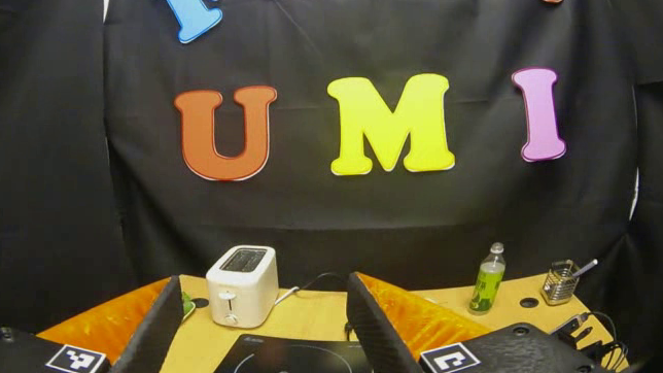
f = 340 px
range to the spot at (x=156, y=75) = 82.1 centimeters
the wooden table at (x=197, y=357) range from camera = 52.4 centimeters
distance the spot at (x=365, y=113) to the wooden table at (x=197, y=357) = 74.6 centimeters
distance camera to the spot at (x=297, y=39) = 80.0 centimeters
